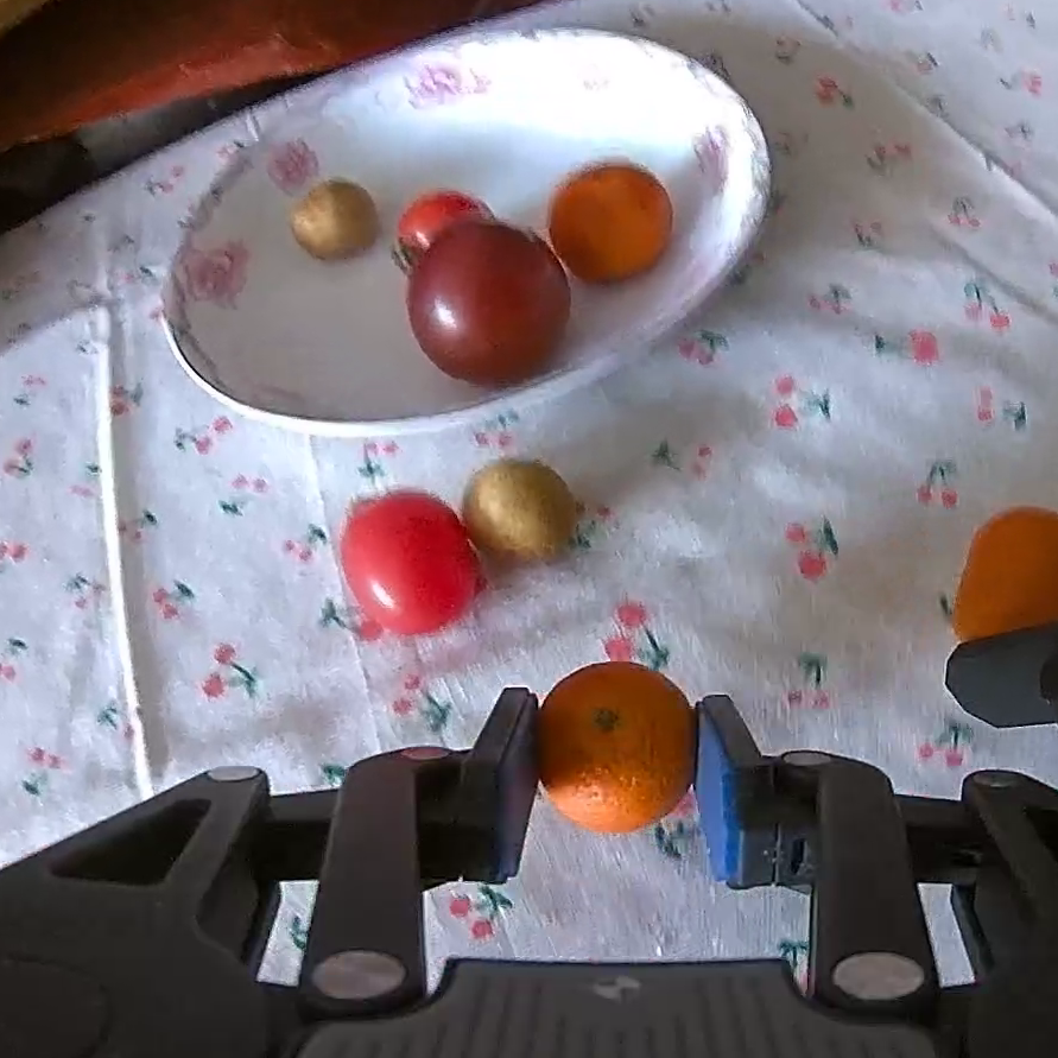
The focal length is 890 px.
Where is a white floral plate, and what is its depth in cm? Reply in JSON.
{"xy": [683, 88], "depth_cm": 26.4}
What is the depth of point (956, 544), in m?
0.20
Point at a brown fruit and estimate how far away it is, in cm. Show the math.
Position in the image: (519, 510)
Edges: (461, 506), (580, 516)
Size in pixels = sqrt((580 - 461)**2 + (516 - 506)**2) = 119 px
Physical size ~ 2.7 cm
Distance from the camera = focal length * physical size / size in pixels = 890 * 2.7 / 119 = 20.2 cm
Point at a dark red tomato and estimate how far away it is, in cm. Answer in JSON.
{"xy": [489, 302], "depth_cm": 21.0}
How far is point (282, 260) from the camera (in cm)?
27.0
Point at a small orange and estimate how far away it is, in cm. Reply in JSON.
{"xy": [618, 747], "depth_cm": 14.5}
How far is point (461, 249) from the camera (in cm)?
21.0
